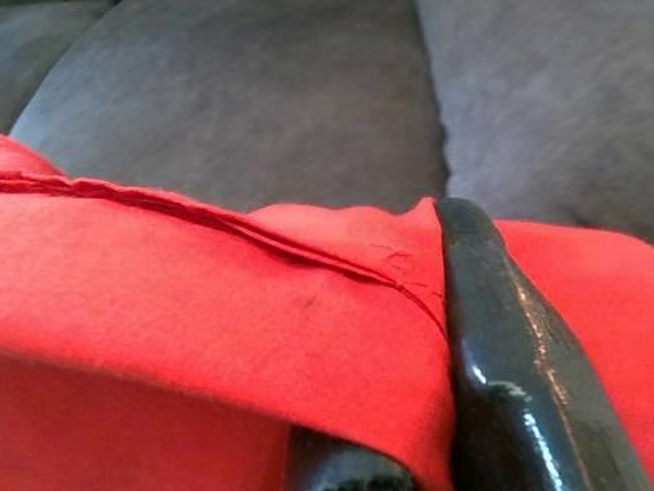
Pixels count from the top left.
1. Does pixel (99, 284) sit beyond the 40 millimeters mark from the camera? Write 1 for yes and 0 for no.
1
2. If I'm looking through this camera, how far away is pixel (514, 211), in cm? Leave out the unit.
35.8
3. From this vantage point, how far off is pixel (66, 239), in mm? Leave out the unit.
64
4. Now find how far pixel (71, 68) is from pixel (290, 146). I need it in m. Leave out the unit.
0.338
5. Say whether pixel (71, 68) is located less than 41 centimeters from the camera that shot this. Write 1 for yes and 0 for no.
0
